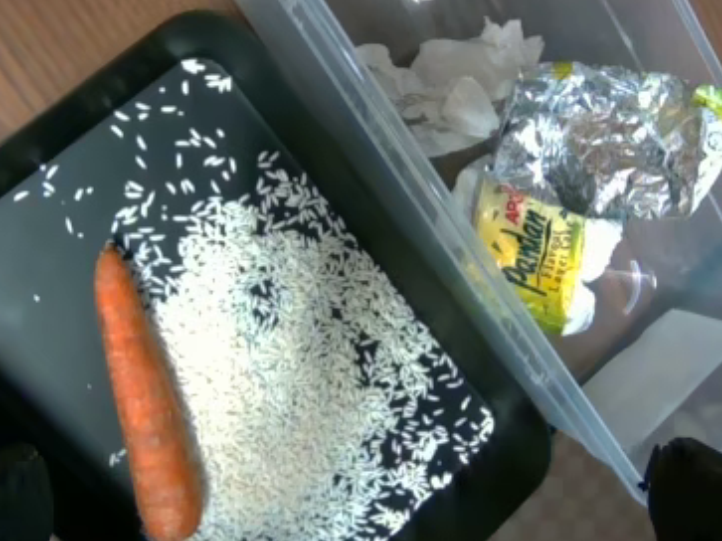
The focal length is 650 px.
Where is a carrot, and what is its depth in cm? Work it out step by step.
Position in the image: (152, 418)
Edge pixels: (116, 400), (172, 388)
Size in the image = √((172 − 116)² + (400 − 388)²) = 57 px
Actual size ≈ 2.3 cm
Distance from the camera = focal length × actual size / size in the image = 650 × 2.3 / 57 = 26.2 cm
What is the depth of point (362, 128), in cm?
25.0
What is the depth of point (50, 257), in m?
0.28
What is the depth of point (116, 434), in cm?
29.1
